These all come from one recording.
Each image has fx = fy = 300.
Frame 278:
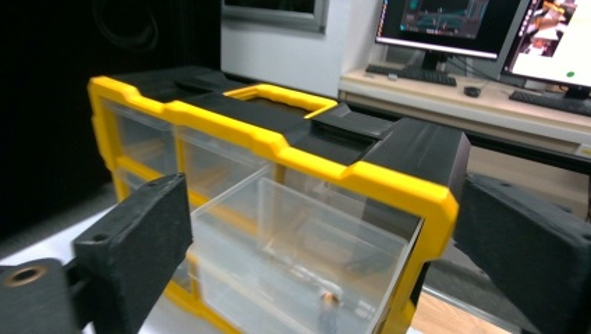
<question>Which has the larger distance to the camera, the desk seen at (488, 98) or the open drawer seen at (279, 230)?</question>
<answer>The desk.</answer>
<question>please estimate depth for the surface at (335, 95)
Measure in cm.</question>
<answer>145.0 cm.</answer>
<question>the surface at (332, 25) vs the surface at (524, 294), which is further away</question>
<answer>The surface at (332, 25).</answer>
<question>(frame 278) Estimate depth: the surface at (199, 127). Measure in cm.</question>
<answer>27.3 cm.</answer>
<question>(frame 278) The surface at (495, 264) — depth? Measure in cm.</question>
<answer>8.1 cm.</answer>
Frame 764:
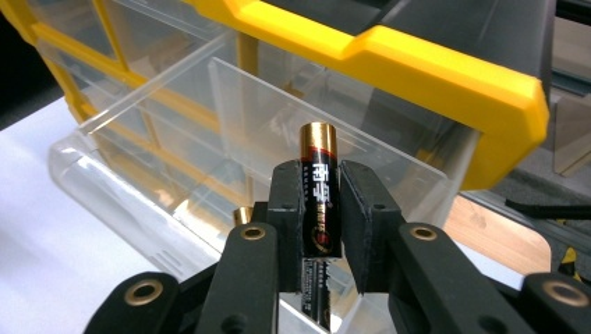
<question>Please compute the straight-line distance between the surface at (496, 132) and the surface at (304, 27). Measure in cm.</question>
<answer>8.6 cm.</answer>
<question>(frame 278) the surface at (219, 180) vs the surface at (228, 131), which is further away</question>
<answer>The surface at (219, 180).</answer>
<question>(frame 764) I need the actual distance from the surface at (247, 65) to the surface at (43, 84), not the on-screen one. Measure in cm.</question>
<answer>152.5 cm.</answer>
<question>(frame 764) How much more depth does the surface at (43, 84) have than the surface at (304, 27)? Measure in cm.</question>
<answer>112.8 cm.</answer>
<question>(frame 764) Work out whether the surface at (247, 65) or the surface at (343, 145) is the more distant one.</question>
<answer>The surface at (247, 65).</answer>
